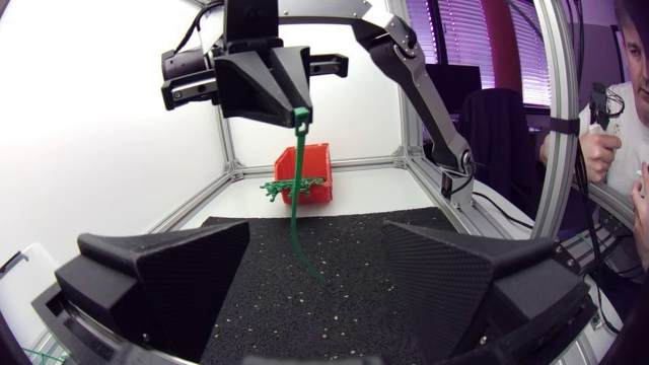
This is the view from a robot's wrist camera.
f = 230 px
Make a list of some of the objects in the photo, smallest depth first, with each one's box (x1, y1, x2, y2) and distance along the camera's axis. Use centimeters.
black speckled mat: [201, 208, 454, 365], 27.6 cm
red plastic bin: [275, 143, 333, 204], 76.4 cm
black office chair: [456, 88, 537, 217], 84.6 cm
black monitor: [426, 64, 482, 114], 164.3 cm

